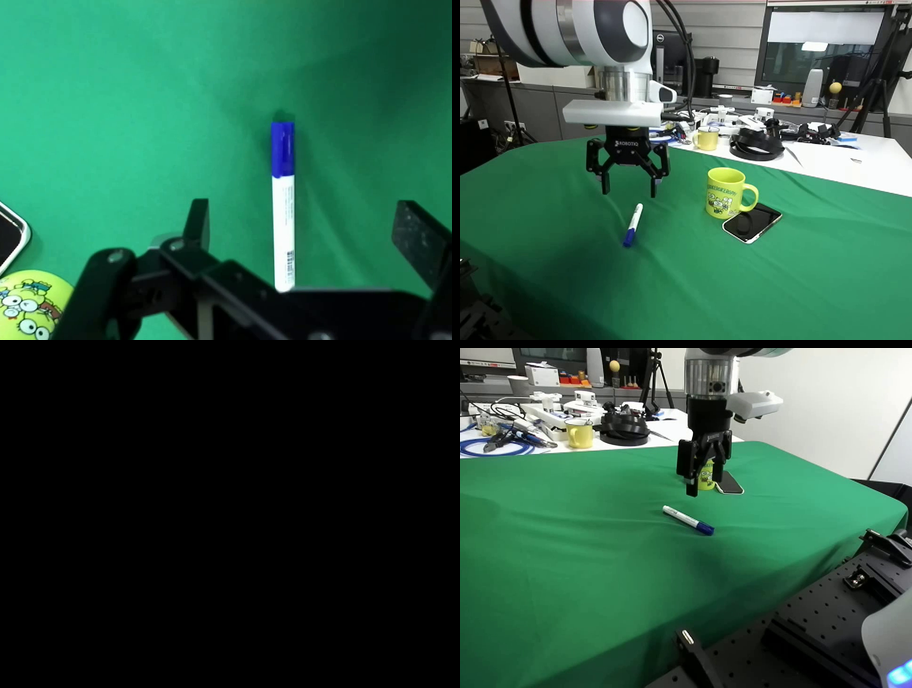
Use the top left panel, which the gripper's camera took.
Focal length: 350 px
distance camera to the marker @ (284, 212):
24.7 centimeters
camera depth of the surface at (8, 41):
24.3 centimeters
the surface at (61, 96) distance from viewpoint:
24.8 centimeters
depth at the surface at (18, 284):
25.7 centimeters
the surface at (18, 284) → the marker @ (284, 212) length:
19.9 centimeters
